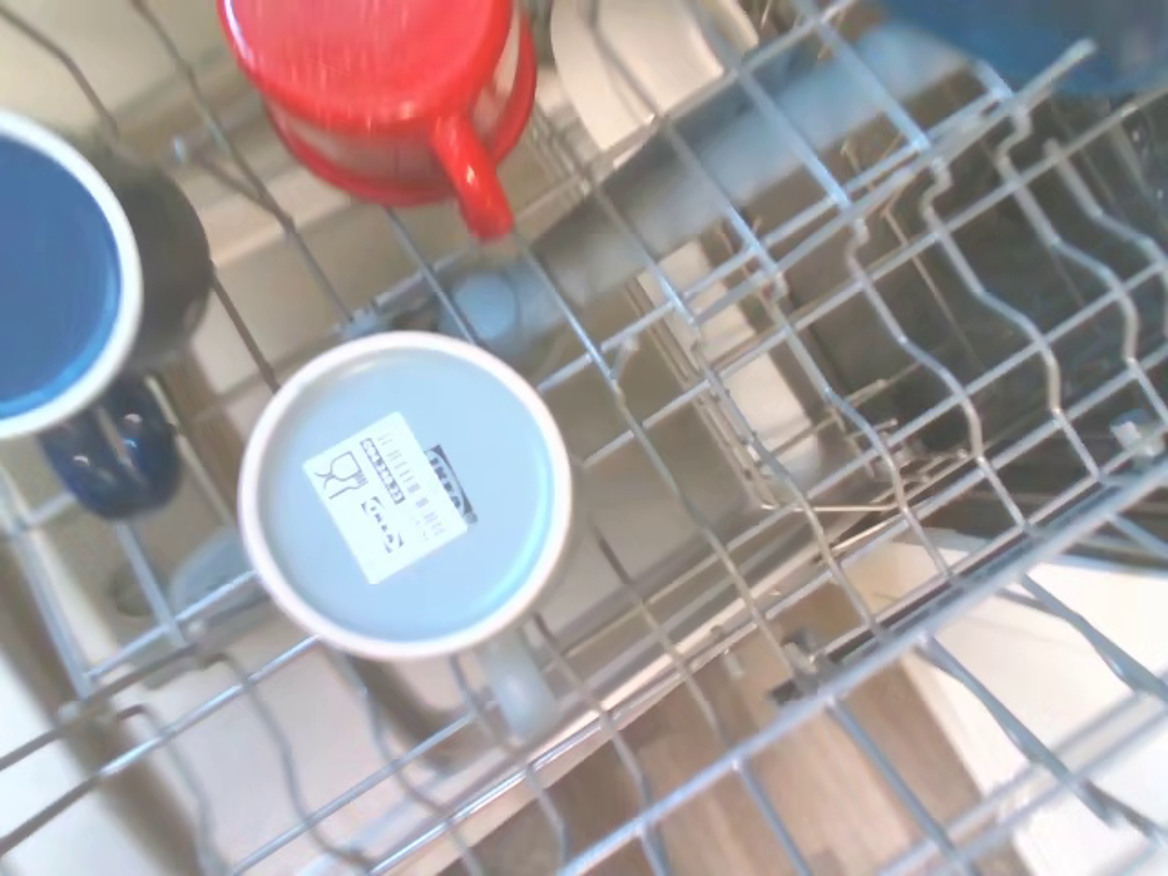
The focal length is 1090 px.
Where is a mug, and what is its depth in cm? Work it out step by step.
Position in the image: (404, 491)
Endpoints: (258, 425), (558, 572)
Size in the image = sqrt((558 - 258)^2 + (572 - 425)^2) = 334 px
Real size ≈ 7.6 cm
Distance from the camera = focal length * real size / size in the image = 1090 * 7.6 / 334 = 24.8 cm
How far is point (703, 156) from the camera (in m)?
0.37
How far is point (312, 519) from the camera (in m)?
0.25
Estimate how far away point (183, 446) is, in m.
0.37
